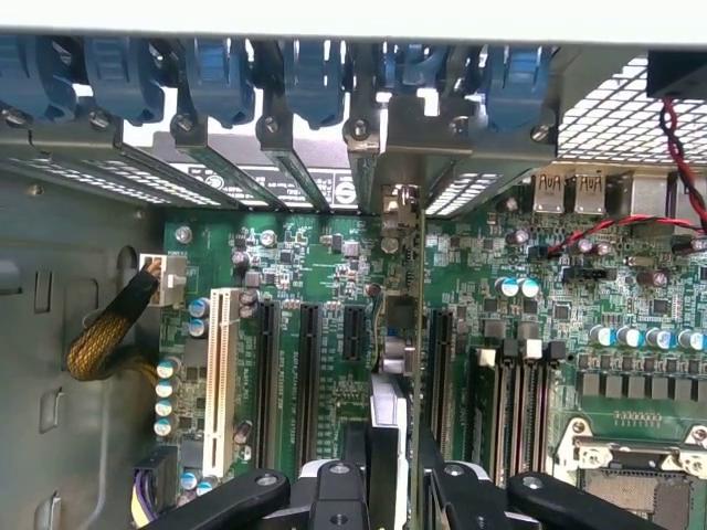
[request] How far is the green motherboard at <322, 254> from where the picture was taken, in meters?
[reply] 0.211 m
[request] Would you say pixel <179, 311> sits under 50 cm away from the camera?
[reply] Yes
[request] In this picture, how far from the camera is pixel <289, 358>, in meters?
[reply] 0.211 m
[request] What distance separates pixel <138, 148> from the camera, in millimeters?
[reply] 111 mm
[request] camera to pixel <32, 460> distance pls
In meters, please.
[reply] 0.147 m
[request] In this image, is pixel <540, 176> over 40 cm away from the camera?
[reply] No
